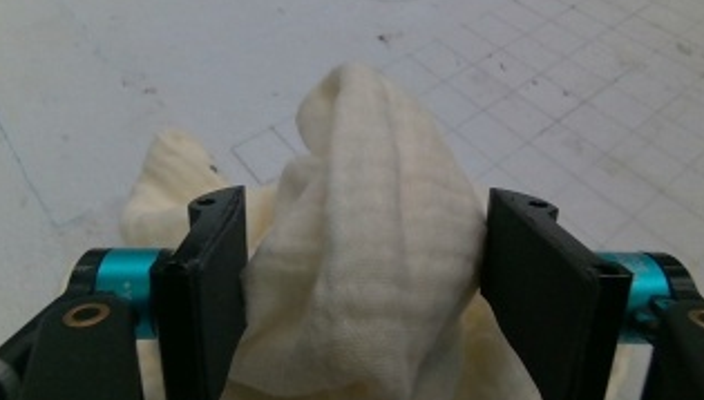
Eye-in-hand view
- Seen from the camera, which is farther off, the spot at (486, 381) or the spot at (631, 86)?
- The spot at (631, 86) is the more distant one.
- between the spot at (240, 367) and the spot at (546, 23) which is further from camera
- I think the spot at (546, 23).
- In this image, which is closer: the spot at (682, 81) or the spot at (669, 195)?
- The spot at (669, 195) is nearer the lens.
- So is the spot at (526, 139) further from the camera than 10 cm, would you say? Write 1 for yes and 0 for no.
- 1
